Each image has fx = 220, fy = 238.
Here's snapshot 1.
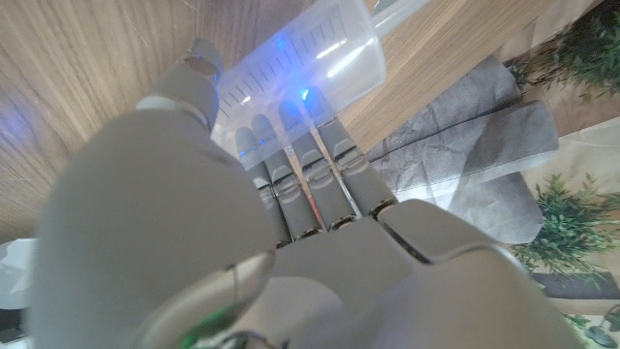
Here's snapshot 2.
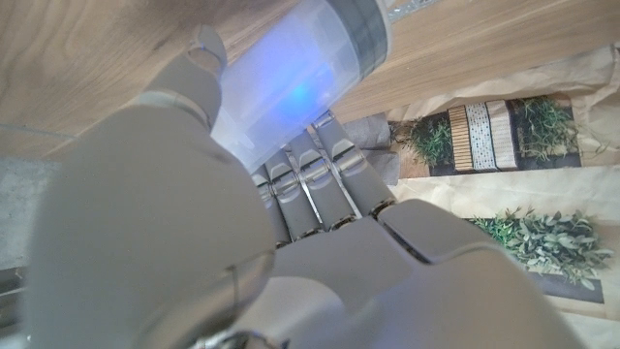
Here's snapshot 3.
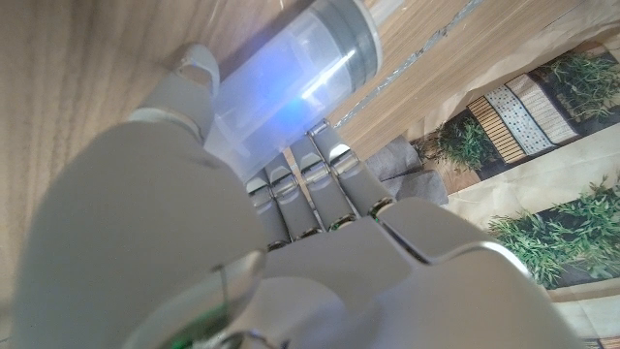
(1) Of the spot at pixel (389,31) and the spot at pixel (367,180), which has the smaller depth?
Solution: spot at pixel (367,180)
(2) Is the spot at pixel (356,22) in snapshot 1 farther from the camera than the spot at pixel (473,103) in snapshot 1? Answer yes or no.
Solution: No.
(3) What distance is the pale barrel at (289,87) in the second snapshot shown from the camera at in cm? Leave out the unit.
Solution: 10.3
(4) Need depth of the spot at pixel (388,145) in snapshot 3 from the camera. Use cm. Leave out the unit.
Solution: 49.6
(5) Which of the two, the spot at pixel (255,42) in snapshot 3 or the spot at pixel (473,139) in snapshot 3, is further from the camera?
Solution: spot at pixel (473,139) in snapshot 3
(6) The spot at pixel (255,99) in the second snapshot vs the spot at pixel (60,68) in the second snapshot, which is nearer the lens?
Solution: spot at pixel (255,99) in the second snapshot
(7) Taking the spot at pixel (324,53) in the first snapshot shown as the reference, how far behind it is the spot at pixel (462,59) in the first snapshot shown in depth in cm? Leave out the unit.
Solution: 22.7
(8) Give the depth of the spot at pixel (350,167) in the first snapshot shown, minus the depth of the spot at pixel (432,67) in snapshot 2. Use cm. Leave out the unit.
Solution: -23.3
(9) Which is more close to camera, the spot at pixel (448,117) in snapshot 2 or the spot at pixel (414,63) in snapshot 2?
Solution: spot at pixel (414,63) in snapshot 2
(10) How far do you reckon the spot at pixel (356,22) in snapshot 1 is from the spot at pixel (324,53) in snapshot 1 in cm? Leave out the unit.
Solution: 1.7
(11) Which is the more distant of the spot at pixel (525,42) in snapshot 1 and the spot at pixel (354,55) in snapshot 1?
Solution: spot at pixel (525,42) in snapshot 1
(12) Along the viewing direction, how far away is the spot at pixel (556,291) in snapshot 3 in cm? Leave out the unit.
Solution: 34.7
